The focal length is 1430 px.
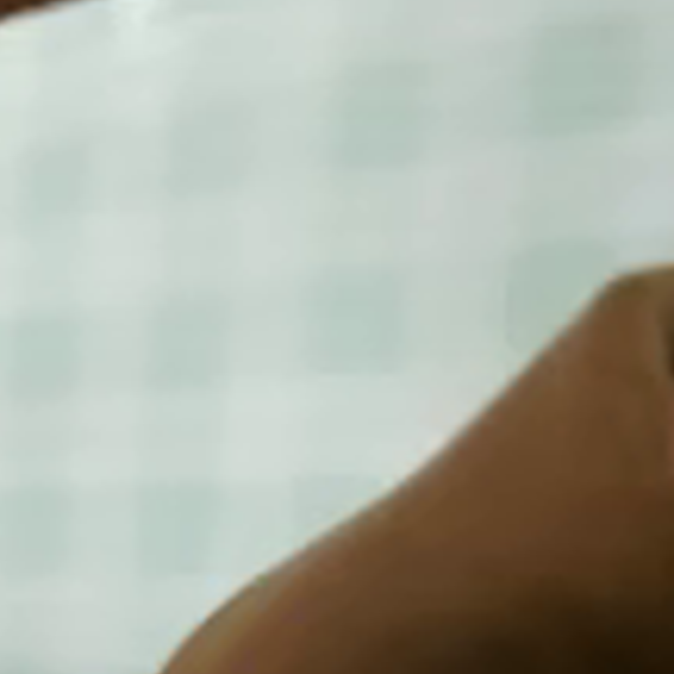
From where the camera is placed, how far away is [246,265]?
597mm

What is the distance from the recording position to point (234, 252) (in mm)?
601

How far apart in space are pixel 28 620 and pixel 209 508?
10.9 centimetres

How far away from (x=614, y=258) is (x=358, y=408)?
0.351ft

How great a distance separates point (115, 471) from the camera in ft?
2.01

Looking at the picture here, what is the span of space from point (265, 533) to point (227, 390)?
0.204 feet

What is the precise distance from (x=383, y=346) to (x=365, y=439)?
3.6 centimetres

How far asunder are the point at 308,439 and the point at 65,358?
0.13m

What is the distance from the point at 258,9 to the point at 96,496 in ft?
0.70

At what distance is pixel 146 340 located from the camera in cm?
61.5

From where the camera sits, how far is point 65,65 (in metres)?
0.67

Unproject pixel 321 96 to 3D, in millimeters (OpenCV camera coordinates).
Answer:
(-7, -94, 595)

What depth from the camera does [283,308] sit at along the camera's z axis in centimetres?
58.5

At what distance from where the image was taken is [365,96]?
1.920 feet

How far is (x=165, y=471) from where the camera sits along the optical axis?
60.0 cm

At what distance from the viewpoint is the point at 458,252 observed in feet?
1.81

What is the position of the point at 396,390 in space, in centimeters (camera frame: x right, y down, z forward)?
(2.2, 2.0, 55.4)

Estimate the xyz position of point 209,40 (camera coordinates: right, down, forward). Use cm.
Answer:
(-5.5, -12.4, 62.9)
